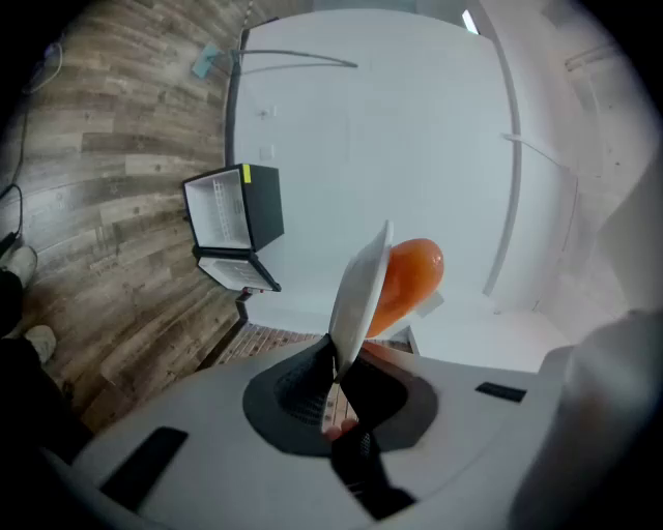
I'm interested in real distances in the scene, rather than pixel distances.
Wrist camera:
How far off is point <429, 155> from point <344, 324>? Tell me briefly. The 3D distance between point <344, 324> and point <429, 155> comes to 1089 mm.
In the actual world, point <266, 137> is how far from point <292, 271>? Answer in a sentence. The direct distance between point <266, 137> and point <292, 271> works out to 941 mm.
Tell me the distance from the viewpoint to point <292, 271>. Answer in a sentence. Relative to the camera, point <292, 271> sits at a depth of 1131 mm.
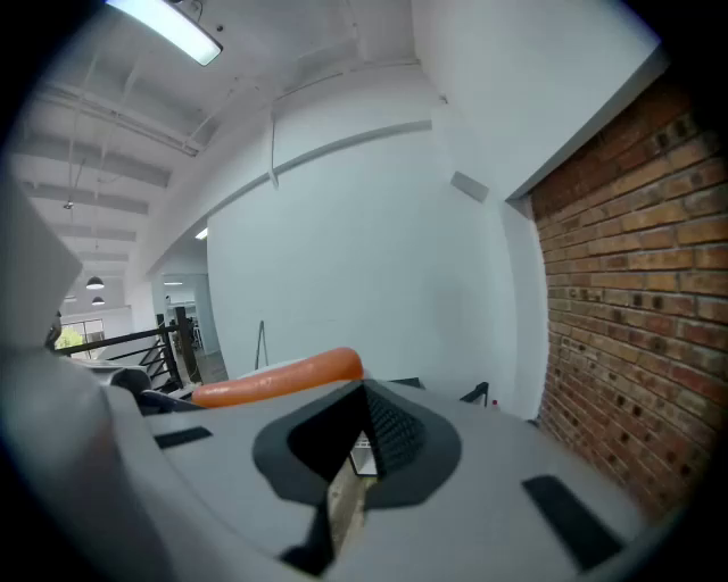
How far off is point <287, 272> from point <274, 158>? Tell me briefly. The 3D distance between point <274, 158> and point <287, 272> comes to 964 mm.
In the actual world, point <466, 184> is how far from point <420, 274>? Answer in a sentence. The direct distance between point <466, 184> and point <420, 274> works out to 594 mm.
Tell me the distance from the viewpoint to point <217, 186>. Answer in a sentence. Relative to the camera, point <217, 186> sits at a depth of 1264 mm.
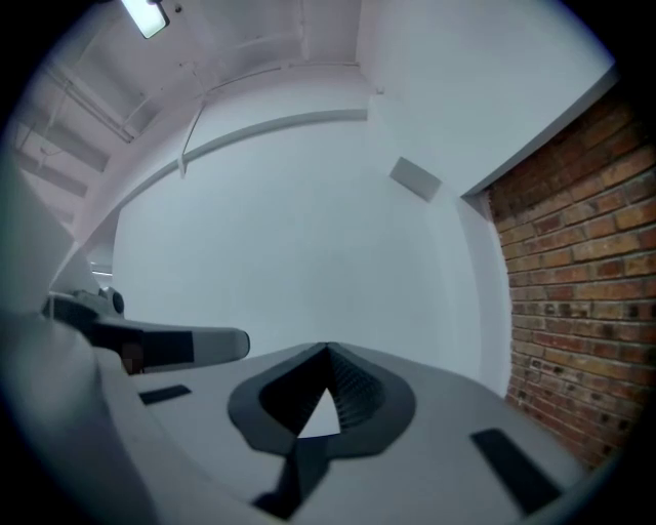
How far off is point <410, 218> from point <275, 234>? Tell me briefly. The 3D distance between point <275, 234> and point <410, 218> comes to 610 mm.
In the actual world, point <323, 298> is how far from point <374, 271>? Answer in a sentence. The direct distance between point <323, 298> and point <374, 271> works out to 234 mm.
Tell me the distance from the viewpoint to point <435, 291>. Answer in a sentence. Relative to the camera, point <435, 291> sits at a depth of 598 mm.
